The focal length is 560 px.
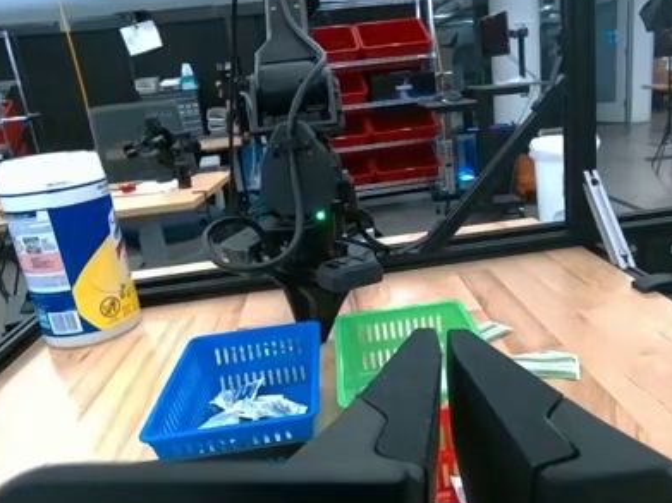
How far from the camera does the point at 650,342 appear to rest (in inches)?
18.66

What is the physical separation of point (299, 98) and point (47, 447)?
1.121ft

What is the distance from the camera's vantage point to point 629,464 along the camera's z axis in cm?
5.4

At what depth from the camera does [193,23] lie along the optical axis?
11.675 feet

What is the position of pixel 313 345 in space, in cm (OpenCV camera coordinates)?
(-1.8, 7.9, 46.8)

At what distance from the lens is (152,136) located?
223.3 centimetres

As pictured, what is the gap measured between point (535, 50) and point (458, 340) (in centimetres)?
398.9

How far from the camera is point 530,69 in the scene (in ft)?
11.899

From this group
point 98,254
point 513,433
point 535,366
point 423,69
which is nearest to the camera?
point 513,433

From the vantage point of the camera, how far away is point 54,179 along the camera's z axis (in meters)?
0.588

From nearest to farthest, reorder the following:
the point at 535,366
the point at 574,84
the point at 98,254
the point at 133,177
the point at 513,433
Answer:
1. the point at 513,433
2. the point at 535,366
3. the point at 98,254
4. the point at 574,84
5. the point at 133,177

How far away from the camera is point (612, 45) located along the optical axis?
373.7cm

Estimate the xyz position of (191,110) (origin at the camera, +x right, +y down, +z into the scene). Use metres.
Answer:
(-0.598, -0.591, 2.419)

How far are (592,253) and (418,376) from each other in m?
0.717

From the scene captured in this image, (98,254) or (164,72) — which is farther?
(164,72)

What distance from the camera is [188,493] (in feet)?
0.118

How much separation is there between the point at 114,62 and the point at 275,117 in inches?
134.61

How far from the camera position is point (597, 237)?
724mm

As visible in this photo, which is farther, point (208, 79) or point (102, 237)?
point (208, 79)

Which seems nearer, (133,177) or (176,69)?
(133,177)

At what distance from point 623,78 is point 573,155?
3.601m

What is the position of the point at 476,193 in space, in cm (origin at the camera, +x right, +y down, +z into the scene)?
(19.7, -8.1, 76.1)

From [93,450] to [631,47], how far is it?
4205 mm
